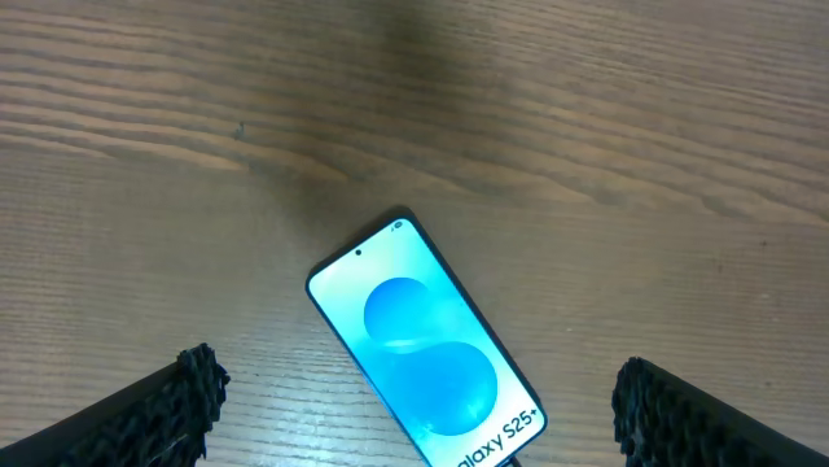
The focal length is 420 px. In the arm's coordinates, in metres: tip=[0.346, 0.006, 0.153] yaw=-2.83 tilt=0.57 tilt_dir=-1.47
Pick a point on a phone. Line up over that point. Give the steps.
Phone: at (390, 297)
Spot straight below the gripper: (380, 317)
Gap right in the image ≈ 0.006 m
Gap up in the image ≈ 0.012 m
Image right, in the arm's axes = (cos(yaw), sin(yaw)) = (cos(-2.83), sin(-2.83)) = (-0.952, -0.307)
Image up, in the arm's axes = (-sin(yaw), cos(yaw)) = (0.307, -0.952)
Move = gap right · image right + gap up · image up = 0.006 · (-0.952, -0.307) + 0.012 · (0.307, -0.952) = (-0.002, -0.013) m
Target = tip + move = (0.346, 0.006) + (-0.002, -0.013) = (0.344, -0.007) m
Length of the move = √((-0.002)² + (-0.013)²) = 0.013 m
Lined up before the move (within 0.02 m)? 0.013 < 0.02, so yes
